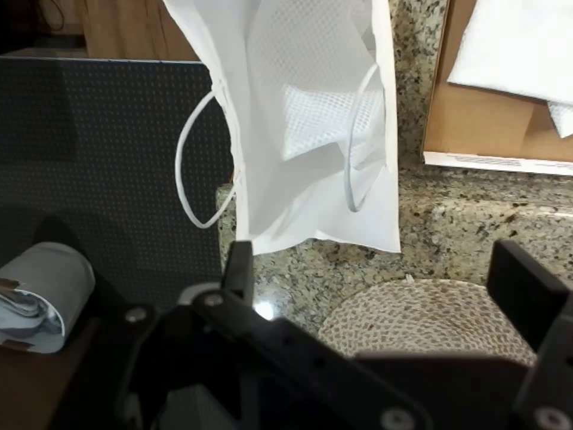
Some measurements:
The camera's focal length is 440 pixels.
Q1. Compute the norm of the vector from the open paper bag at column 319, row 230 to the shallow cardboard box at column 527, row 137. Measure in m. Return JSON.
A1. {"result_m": 0.409}

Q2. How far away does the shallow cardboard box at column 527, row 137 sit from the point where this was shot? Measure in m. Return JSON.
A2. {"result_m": 0.634}

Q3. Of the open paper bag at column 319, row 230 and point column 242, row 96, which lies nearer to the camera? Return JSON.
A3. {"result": "point column 242, row 96"}

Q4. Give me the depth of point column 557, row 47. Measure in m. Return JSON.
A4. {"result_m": 0.536}

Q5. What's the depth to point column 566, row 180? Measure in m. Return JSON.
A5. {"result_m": 0.652}

